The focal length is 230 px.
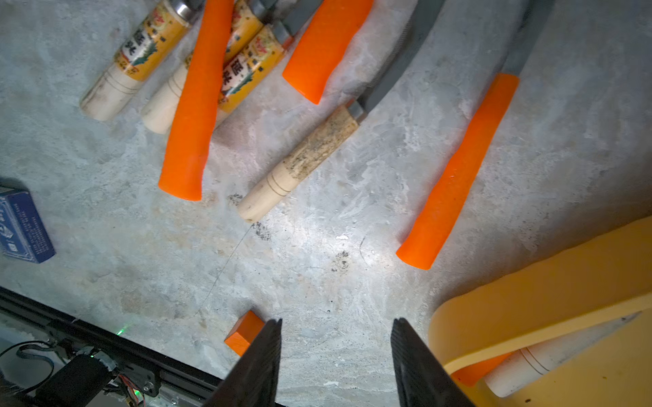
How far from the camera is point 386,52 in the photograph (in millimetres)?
161

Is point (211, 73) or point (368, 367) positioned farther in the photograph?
point (368, 367)

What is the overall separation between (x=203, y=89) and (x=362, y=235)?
0.16 m

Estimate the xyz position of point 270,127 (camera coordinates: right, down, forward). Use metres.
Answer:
(-0.052, -0.059, 0.195)

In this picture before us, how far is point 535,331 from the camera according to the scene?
134mm

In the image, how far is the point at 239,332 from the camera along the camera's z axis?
254 millimetres

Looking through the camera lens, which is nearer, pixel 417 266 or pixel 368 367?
pixel 417 266

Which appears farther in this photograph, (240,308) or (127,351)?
(127,351)

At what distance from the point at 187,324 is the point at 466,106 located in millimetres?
398

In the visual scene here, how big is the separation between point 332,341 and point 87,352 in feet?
1.31

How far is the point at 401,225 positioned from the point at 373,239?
1.11 inches

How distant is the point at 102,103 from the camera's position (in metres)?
0.20

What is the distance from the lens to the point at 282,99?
0.607 feet

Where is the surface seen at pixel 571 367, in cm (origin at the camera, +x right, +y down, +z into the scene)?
(22.3, 14.6, 21.3)

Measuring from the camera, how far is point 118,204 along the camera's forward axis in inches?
10.31

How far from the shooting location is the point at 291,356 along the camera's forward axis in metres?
0.29

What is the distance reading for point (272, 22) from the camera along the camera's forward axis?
0.530 feet
